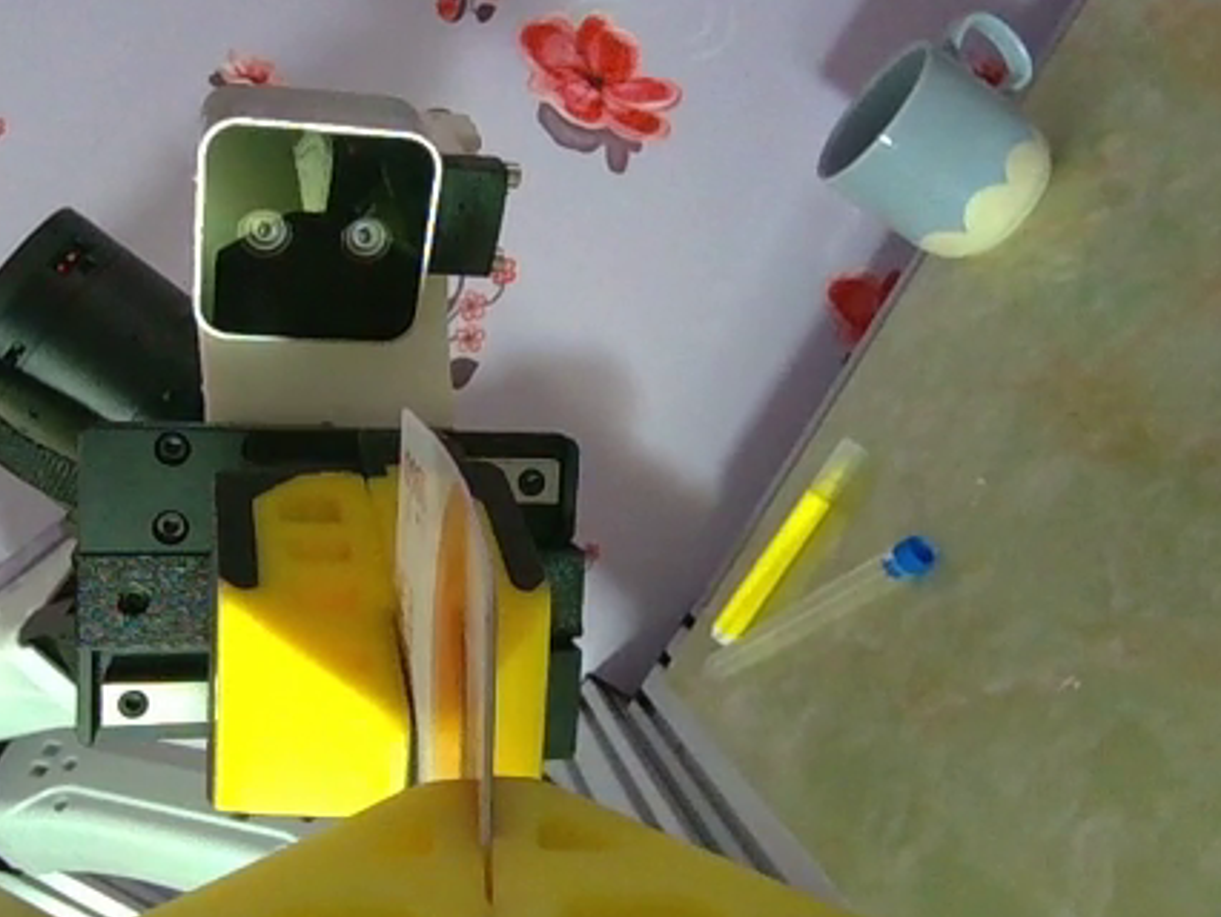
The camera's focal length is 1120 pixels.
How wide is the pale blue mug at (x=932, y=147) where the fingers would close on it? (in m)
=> 0.112 m.
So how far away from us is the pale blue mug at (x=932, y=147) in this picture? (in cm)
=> 57.4 cm.
